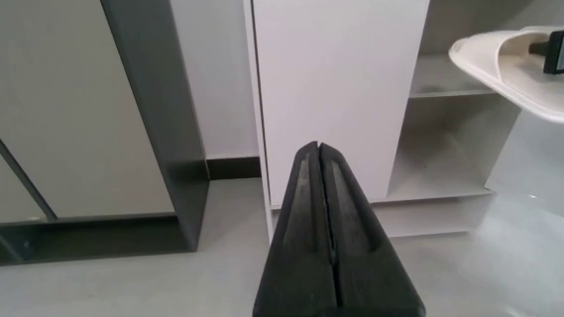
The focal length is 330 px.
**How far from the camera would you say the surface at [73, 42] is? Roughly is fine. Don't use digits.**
forty-five centimetres

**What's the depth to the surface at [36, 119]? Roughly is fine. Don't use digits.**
fifty-two centimetres

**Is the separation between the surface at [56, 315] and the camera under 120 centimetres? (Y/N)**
Y

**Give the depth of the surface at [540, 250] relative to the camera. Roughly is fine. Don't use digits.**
seventy-two centimetres

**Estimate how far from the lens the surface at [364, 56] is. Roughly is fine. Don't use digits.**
forty-nine centimetres

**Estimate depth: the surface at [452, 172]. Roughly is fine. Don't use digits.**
seventy centimetres

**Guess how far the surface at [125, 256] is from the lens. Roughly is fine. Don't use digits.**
seventy-three centimetres

